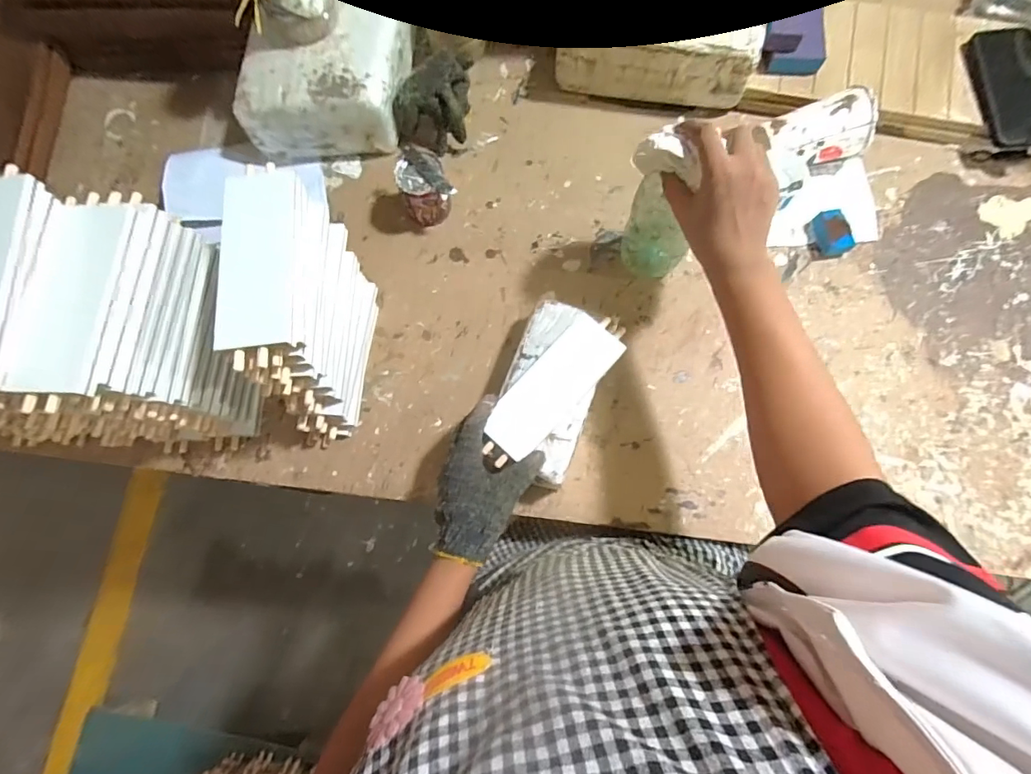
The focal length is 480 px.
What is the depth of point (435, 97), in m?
0.617
